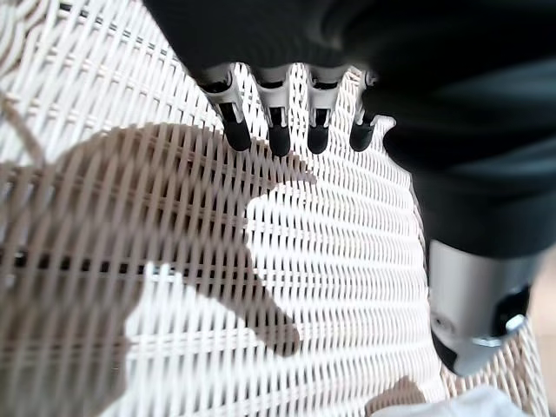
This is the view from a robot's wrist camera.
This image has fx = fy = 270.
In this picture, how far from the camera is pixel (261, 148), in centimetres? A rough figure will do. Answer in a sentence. The distance from the camera to pixel (261, 148) is 16 centimeters.
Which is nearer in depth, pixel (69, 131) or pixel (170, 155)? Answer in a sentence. Pixel (69, 131) and pixel (170, 155) differ in depth, and the closer of them is pixel (69, 131).
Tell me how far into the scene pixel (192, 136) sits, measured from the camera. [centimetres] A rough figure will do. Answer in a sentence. Pixel (192, 136) lies at roughly 13 centimeters from the camera.
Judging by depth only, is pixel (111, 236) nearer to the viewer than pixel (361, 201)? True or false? true
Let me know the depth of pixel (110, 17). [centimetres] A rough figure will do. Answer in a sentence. From the viewpoint of this photo, pixel (110, 17) is 12 centimeters away.
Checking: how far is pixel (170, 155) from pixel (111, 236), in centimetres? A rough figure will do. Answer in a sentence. The direct distance between pixel (170, 155) and pixel (111, 236) works out to 4 centimeters.
